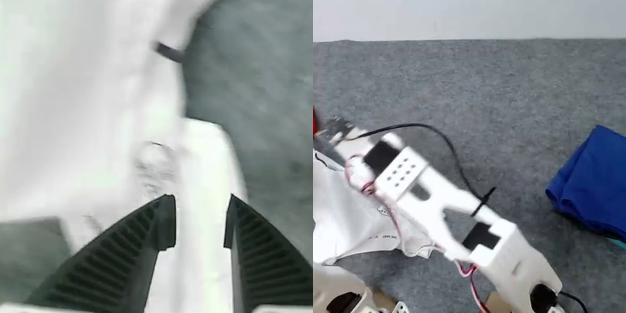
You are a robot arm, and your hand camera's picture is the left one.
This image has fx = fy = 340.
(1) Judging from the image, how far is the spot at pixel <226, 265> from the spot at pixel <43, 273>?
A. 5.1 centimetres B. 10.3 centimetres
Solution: B
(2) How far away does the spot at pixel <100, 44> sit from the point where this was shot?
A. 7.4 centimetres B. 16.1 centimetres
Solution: B
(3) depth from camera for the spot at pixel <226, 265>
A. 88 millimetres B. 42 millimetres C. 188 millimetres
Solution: C
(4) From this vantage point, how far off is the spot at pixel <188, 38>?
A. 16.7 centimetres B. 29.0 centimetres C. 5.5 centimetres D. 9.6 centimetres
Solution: A
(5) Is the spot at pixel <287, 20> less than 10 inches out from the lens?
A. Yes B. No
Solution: A
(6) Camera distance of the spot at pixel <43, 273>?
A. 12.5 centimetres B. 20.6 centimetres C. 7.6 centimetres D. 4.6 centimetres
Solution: B
